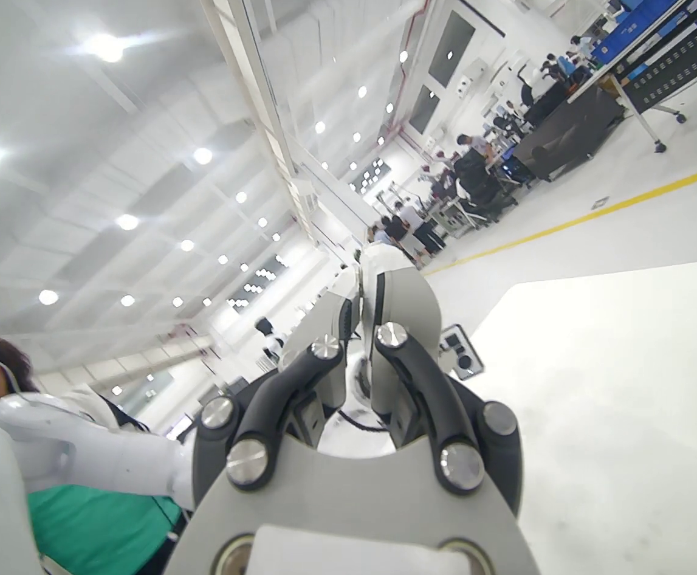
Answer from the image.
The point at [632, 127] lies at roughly 9 feet from the camera.
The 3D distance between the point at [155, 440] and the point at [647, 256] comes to 7 feet.
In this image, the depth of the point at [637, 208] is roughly 6 feet.
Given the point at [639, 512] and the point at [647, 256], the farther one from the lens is the point at [647, 256].
